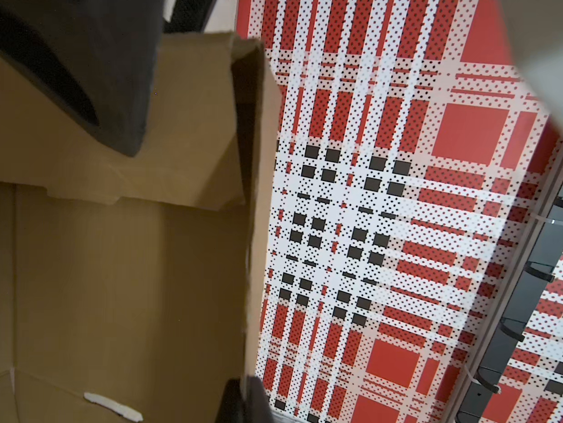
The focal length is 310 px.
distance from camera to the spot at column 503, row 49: 432mm
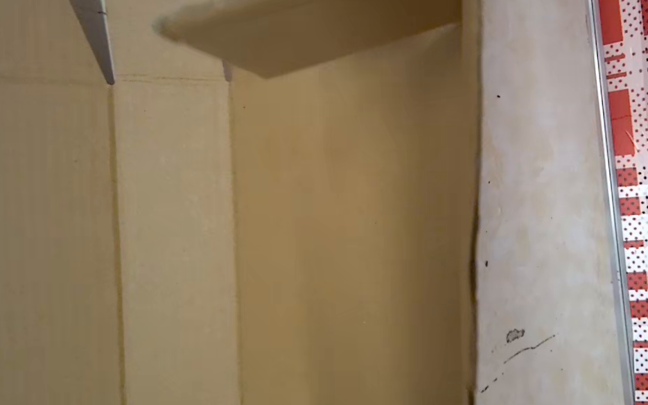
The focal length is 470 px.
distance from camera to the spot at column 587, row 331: 398mm
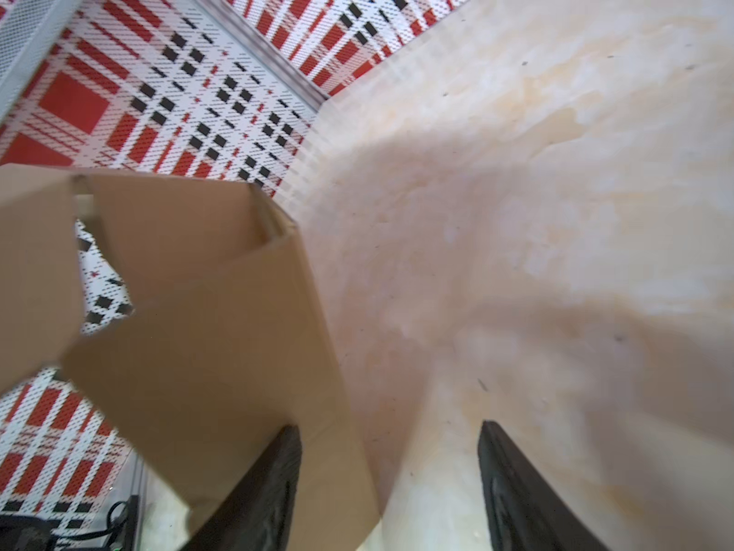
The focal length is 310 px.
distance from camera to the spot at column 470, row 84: 258mm
